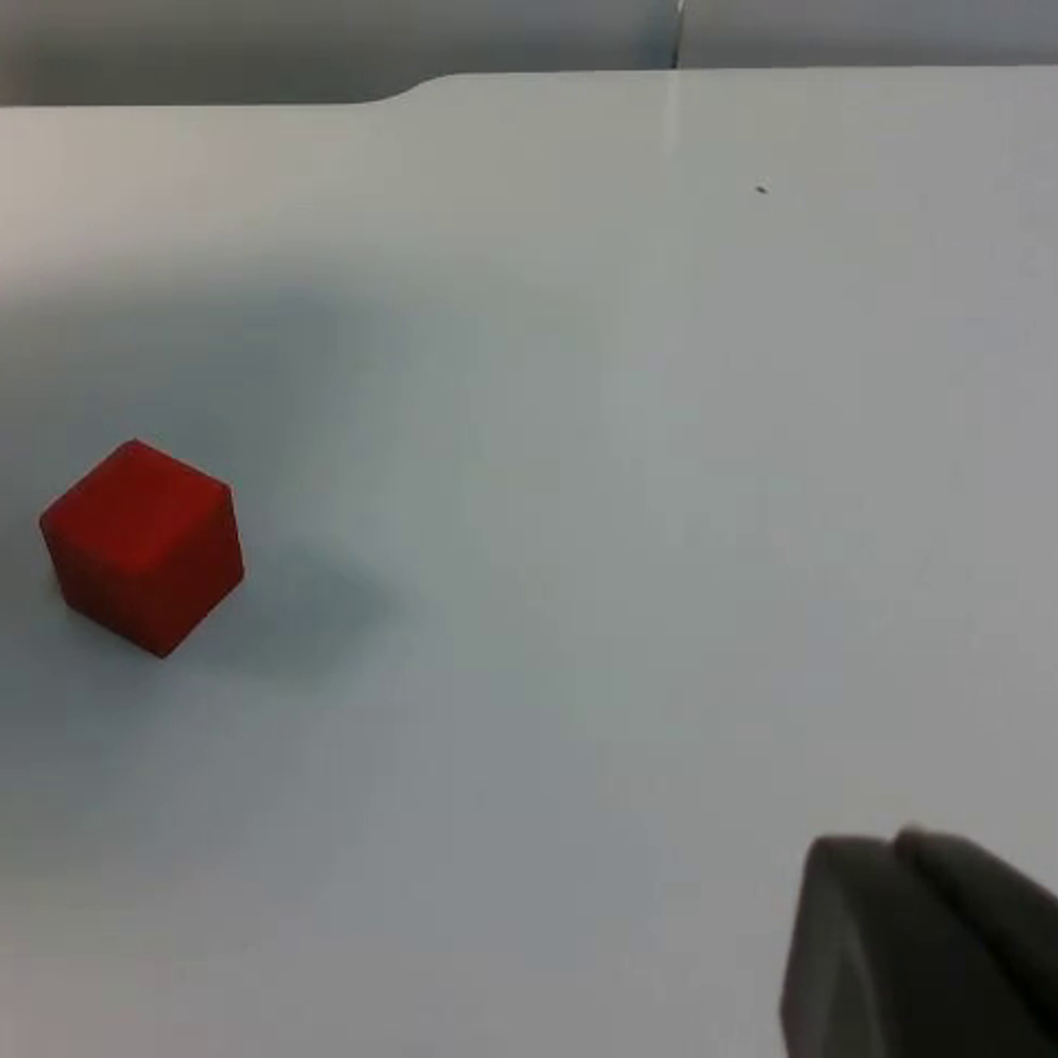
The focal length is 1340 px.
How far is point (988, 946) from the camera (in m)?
0.099
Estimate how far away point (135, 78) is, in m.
0.816
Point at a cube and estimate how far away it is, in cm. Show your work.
Position in the image: (146, 547)
Endpoints: (82, 479), (213, 610)
Span in the image = sqrt((213 - 82)**2 + (610 - 479)**2) = 185 px
Physical span ~ 6.8 cm
Distance from the camera = focal length * physical span / span in the image = 1340 * 6.8 / 185 = 49.3 cm
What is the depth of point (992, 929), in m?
0.101
